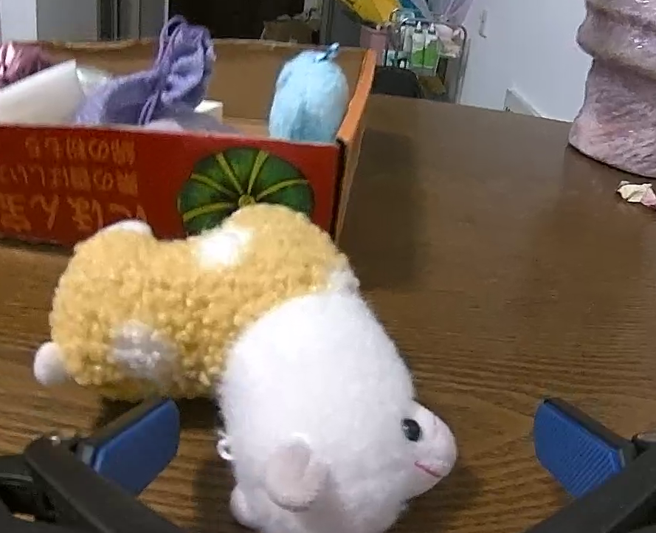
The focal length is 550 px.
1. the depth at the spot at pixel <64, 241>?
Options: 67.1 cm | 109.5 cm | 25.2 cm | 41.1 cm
25.2 cm
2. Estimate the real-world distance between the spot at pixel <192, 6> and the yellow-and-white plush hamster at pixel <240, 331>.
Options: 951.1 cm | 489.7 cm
489.7 cm
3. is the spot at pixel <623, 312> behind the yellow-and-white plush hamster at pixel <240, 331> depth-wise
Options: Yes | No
Yes
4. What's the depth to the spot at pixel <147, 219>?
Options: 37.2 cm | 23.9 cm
23.9 cm
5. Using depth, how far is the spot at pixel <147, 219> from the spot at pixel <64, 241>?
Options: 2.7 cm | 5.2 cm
5.2 cm
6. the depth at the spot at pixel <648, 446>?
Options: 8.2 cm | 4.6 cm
8.2 cm
